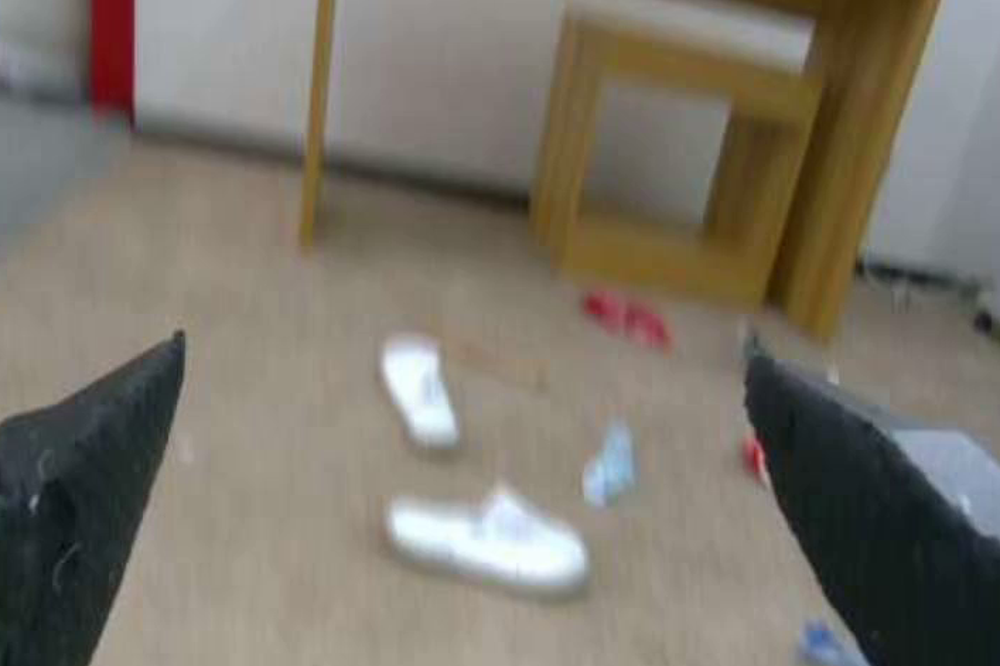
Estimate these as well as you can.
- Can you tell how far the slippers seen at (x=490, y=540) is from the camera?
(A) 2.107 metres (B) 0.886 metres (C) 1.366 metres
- B
